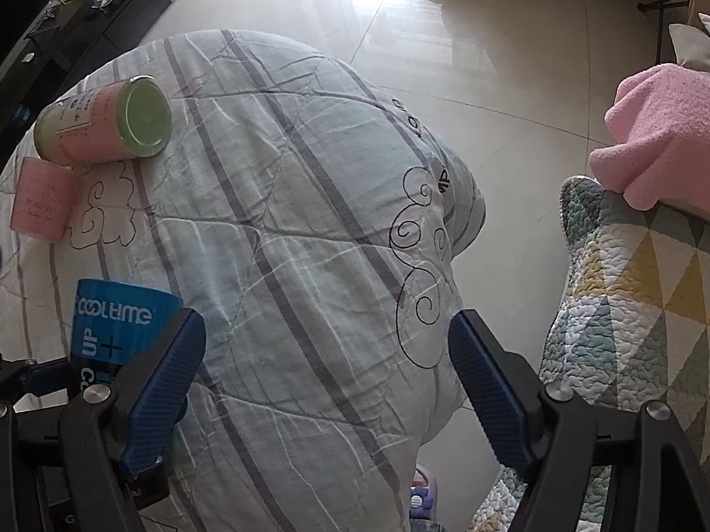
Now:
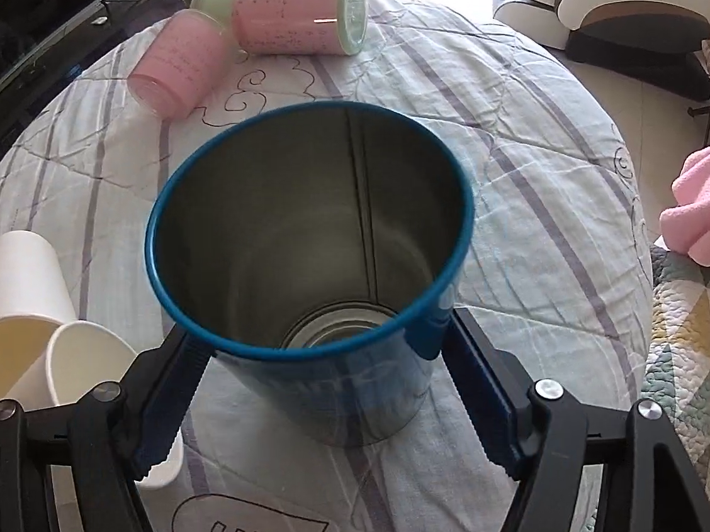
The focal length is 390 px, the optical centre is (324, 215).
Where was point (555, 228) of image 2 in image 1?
[301, 330]
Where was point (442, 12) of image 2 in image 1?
[241, 64]
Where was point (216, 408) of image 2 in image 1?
hidden
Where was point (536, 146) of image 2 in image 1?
[298, 236]
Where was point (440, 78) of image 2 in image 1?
[223, 167]
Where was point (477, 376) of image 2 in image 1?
on the gripper
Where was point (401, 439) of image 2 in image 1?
[200, 484]
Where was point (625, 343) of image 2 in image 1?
[370, 428]
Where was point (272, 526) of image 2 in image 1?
[153, 528]
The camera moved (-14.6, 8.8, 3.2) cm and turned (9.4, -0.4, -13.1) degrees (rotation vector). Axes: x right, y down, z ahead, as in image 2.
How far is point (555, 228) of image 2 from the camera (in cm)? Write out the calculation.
In image 1: (301, 330)
Lens distortion: too large to triangulate
Depth by eye: about 17.0 cm
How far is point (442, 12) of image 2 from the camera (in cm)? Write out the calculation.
In image 1: (241, 64)
Lens distortion: too large to triangulate
Depth by eye: about 29.7 cm
